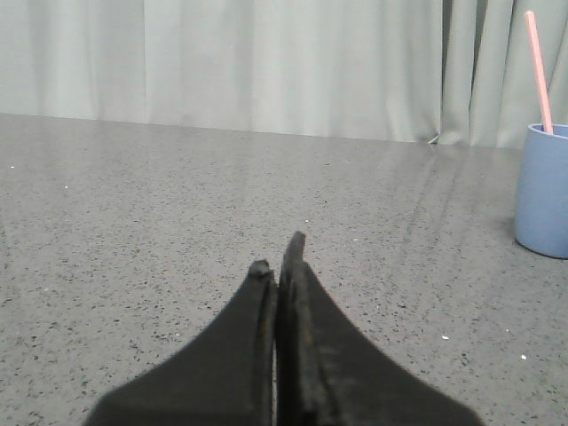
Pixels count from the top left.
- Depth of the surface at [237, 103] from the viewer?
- About 77.2 cm.
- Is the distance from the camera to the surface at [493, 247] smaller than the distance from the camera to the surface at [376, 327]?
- No.
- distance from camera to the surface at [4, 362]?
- About 22.2 cm.
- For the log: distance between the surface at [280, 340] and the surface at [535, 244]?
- About 36.2 cm.
